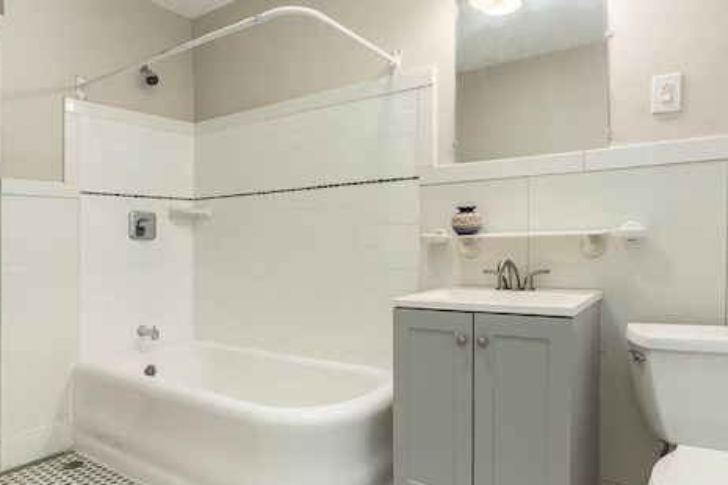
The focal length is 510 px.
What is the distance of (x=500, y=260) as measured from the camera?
2147 millimetres

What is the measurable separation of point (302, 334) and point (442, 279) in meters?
0.89

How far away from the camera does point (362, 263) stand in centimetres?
255

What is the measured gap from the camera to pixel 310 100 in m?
2.71

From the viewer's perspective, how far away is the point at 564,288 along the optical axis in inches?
78.5

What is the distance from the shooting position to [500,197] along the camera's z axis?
2.13 meters

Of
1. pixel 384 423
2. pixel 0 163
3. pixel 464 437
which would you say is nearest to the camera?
pixel 464 437

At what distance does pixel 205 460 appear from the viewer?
2.08 metres

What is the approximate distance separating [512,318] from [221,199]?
2115mm

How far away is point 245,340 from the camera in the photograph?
3036 mm

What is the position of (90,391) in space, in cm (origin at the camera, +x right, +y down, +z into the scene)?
(-138, 75, 263)

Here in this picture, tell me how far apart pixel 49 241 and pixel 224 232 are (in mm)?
903

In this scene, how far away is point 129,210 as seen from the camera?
2.98 meters

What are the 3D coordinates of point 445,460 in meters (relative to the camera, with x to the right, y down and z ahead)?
(0.28, 0.74, 1.75)

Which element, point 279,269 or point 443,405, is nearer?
point 443,405

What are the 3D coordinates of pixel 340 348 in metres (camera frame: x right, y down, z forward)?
(-0.12, 0.54, 2.63)

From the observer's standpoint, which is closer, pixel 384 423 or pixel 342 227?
pixel 384 423

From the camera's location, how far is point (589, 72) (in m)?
1.95

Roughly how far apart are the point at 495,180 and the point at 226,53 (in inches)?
76.5

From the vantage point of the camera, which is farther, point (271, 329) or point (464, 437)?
point (271, 329)

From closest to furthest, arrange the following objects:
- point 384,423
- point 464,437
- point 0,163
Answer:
point 464,437
point 384,423
point 0,163

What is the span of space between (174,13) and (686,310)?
3.22 metres

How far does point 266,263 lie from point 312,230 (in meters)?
0.39
